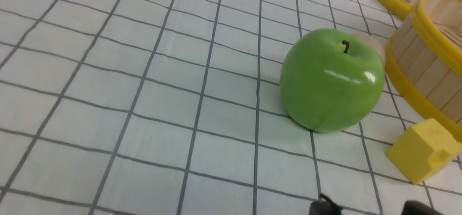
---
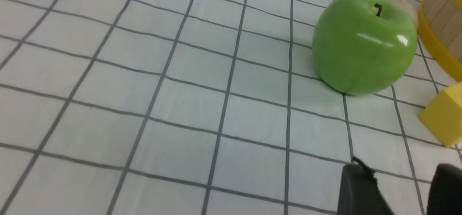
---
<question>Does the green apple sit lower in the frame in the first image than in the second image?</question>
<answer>yes</answer>
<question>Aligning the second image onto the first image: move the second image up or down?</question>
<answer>down</answer>
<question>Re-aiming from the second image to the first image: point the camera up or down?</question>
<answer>up</answer>
